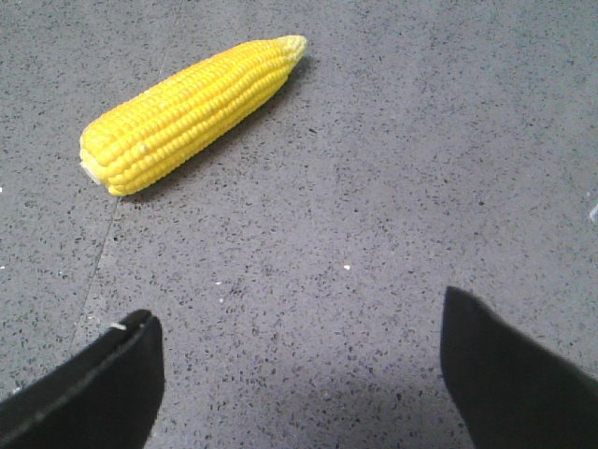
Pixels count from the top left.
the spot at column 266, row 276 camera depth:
27.1 centimeters
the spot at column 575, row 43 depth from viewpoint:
39.4 centimeters
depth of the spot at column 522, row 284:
27.1 centimeters
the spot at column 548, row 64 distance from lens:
37.9 centimeters
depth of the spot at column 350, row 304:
26.3 centimeters
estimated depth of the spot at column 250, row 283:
26.8 centimeters
